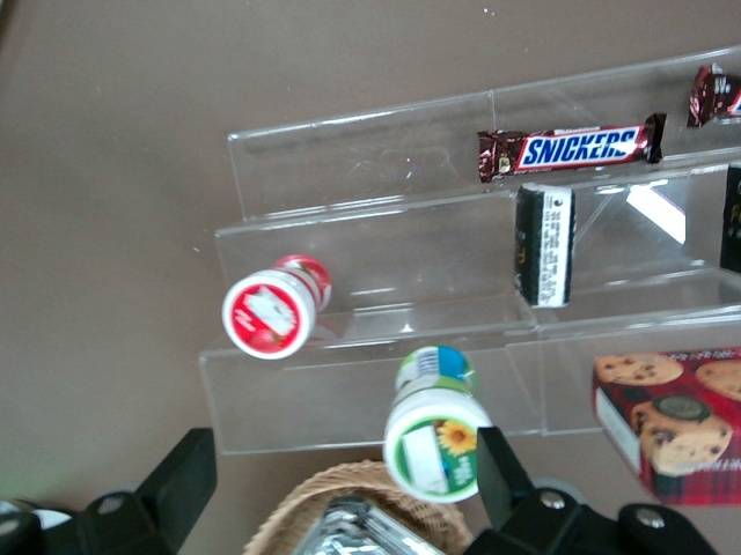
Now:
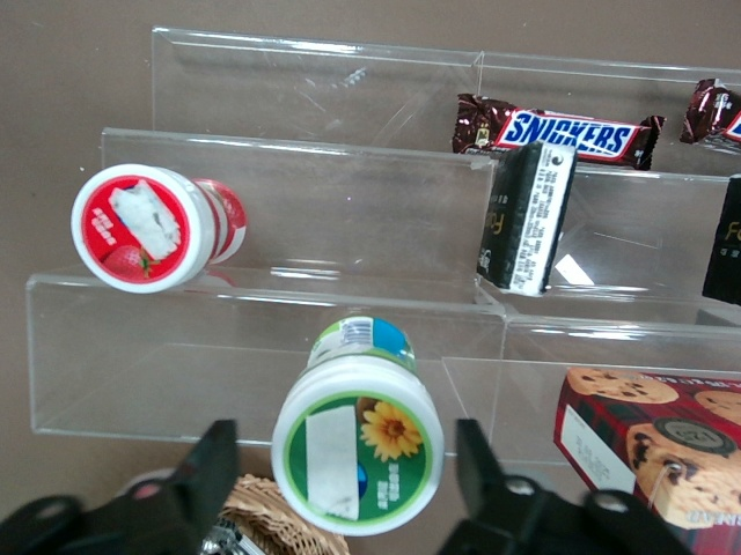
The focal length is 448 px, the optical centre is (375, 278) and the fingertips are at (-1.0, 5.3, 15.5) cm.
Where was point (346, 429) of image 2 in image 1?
[429, 440]
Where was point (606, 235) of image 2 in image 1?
[625, 230]
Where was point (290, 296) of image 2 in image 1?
[375, 339]
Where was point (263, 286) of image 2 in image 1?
[353, 330]
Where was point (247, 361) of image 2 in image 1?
[353, 388]
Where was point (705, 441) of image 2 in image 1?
[689, 411]
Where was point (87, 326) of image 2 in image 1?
[243, 382]
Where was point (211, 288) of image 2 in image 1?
[318, 341]
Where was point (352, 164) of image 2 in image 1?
[401, 219]
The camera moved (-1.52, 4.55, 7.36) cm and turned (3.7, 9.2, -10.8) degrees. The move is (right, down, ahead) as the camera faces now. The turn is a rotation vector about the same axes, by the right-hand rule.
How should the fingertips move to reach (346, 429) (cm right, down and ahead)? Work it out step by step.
Match in image 1: (429, 440)
Lens distortion: small
With the camera's turn undone = (429, 440) rotated by (-3.7, -9.2, 10.8) degrees = (323, 474)
Parallax in y = 474 - 429 = 45 px
Pixels from centre = 474 - 278 = 196 px
Depth = (focal length · move down - pixels from centre · move ahead) / parallax = (448 · 4.55 - 196 · 7.36) / 45 = (2038.4 - 1442.56) / 45 = 595.84 / 45 = 13.2 cm
Right of the camera = (x - centre x) · depth / focal length = (346 - 375) · 13.2 / 448 = -0.9 cm
Down from the camera = (y - centre y) · depth / focal length = (429 - 278) · 13.2 / 448 = 4.4 cm
Offset = (right, down, depth) - fingertips = (-0.9, 4.4, 13.2) - (-1.0, 5.3, 15.5) = (0.1, -0.9, -2.3) cm
Between the fingers? maybe
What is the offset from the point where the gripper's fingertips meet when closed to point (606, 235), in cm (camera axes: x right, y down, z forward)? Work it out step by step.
Match in image 1: (625, 230)
Lens distortion: small
With the camera's turn undone = (625, 230) rotated by (-3.7, -9.2, 10.8) degrees = (539, 299)
Parallax in x = 539 - 606 = -67 px
Pixels from centre = 539 - 375 = 164 px
Depth = (focal length · move right - pixels from centre · move ahead) / parallax = (448 · (-1.52) - 164 · 7.36) / (-67) = (-680.96 - 1207.04) / (-67) = -1888 / (-67) = 28.2 cm
Right of the camera = (x - centre x) · depth / focal length = (606 - 375) · 28.2 / 448 = 14.5 cm
Down from the camera = (y - centre y) · depth / focal length = (235 - 278) · 28.2 / 448 = -2.7 cm
Offset = (right, down, depth) - fingertips = (14.5, -2.7, 28.2) - (-1.0, 5.3, 15.5) = (15.5, -8.0, 12.7) cm
Between the fingers? no
